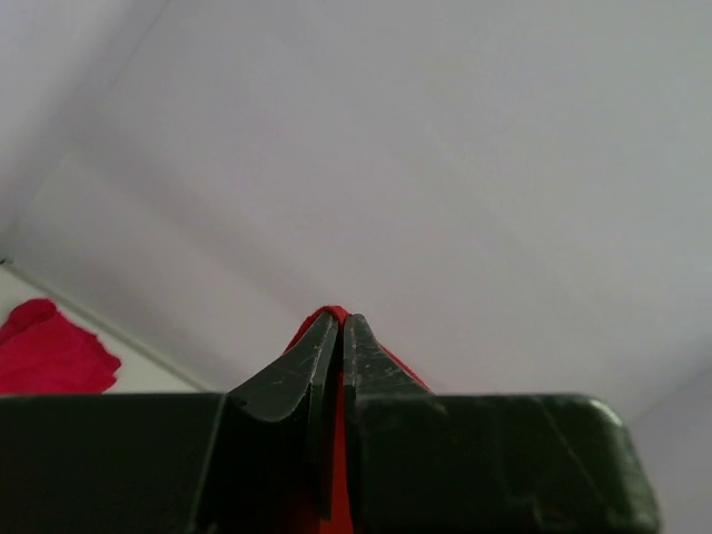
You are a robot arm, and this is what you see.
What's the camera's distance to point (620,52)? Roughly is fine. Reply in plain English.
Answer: Point (620,52) sits 65 centimetres from the camera.
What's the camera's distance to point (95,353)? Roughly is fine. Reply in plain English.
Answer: Point (95,353) sits 63 centimetres from the camera.
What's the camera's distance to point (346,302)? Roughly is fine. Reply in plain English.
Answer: Point (346,302) sits 79 centimetres from the camera.
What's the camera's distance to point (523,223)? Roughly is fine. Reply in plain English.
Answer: Point (523,223) sits 75 centimetres from the camera.
